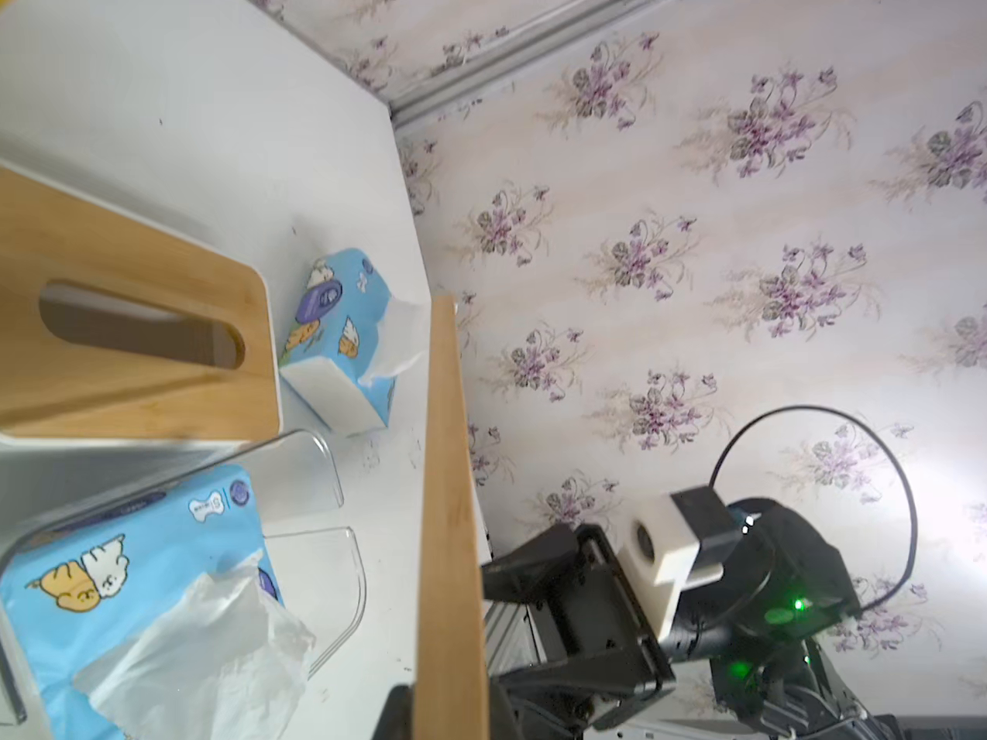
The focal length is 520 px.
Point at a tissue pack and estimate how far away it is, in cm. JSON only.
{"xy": [345, 301], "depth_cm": 45.8}
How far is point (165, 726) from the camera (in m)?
0.22
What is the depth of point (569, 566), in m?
0.33
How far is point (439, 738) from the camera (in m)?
0.07
